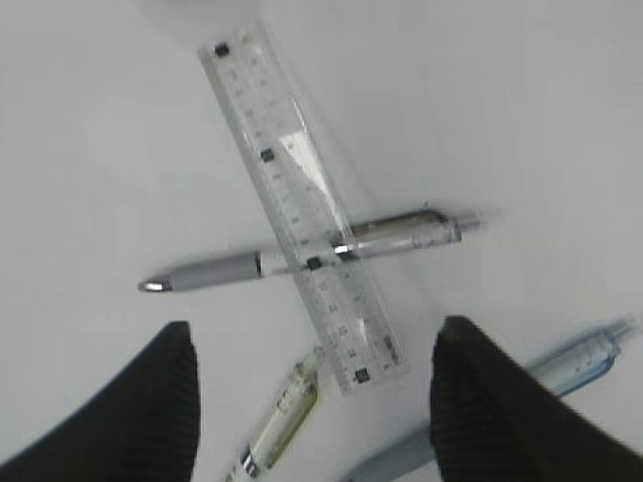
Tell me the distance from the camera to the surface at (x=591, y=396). 27.0 cm
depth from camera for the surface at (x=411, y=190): 26.6 cm
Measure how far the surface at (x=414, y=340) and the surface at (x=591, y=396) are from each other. 7.5 cm
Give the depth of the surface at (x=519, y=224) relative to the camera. 26.2 cm
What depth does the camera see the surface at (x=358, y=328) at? 27.4 cm
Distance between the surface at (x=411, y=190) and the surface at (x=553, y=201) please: 5.7 cm
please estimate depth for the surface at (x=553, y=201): 26.0 cm
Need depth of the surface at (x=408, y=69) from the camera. 25.9 cm
